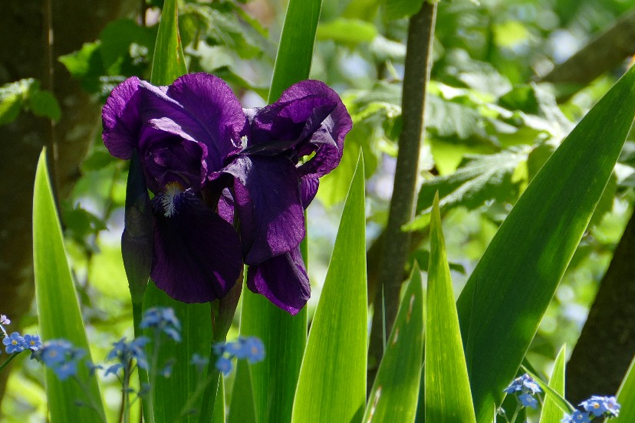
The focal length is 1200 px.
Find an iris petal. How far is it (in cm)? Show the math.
Pixel: (195, 252)
Edges: (182, 192), (205, 301)
Apparent span = sqrt((205 - 182)^2 + (301 - 192)^2) = 111 px
True span ≈ 5.4 cm
Depth = focal length * true span / apparent span = 1200 * 5.4 / 111 = 58.4 cm
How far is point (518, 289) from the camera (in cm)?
64.9
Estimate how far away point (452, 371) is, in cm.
57.7
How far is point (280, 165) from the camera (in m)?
0.581
